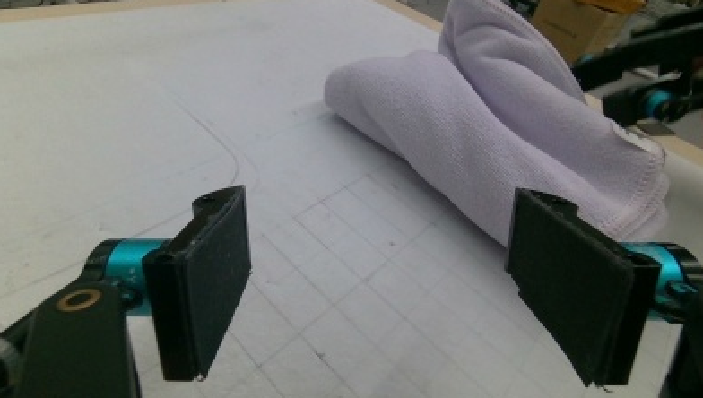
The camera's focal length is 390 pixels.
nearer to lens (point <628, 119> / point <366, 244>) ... Point <366, 244>.
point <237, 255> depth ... 9.1 centimeters.
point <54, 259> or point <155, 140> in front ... Point <54, 259>.
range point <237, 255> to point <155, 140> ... 15.6 centimeters.
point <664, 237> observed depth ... 25.8 centimeters.
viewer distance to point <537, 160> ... 19.9 centimeters.
